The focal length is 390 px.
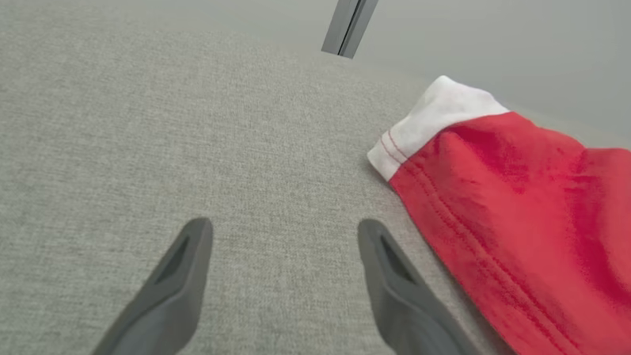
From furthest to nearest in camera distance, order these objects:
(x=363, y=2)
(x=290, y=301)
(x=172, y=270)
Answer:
1. (x=363, y=2)
2. (x=290, y=301)
3. (x=172, y=270)

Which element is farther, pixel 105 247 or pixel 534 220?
pixel 534 220

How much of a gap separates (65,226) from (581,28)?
83.3cm

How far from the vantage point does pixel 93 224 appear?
141mm

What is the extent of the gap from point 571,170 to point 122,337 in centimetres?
22.0

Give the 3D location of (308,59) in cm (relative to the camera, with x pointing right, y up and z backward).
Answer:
(-0.6, 9.7, -32.7)

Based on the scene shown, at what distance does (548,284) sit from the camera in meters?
0.150

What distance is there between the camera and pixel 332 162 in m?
0.215

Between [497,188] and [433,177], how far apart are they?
0.029 metres

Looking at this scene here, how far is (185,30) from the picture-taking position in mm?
303

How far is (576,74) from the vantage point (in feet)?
2.452

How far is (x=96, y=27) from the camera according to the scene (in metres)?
0.264

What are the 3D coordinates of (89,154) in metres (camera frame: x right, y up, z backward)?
(-0.100, 0.010, -0.167)

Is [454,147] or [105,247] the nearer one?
[105,247]

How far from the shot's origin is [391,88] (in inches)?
12.89

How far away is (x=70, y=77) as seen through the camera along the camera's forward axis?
206 mm

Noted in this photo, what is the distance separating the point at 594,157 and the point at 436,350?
19.2 cm

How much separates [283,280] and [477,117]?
0.401 feet

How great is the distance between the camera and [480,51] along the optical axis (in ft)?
2.339

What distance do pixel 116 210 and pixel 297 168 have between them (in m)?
0.089

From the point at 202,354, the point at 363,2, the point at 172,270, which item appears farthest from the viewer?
the point at 363,2

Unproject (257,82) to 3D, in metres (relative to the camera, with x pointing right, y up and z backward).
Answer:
(-0.039, 0.064, -0.265)

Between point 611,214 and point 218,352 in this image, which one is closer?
point 218,352
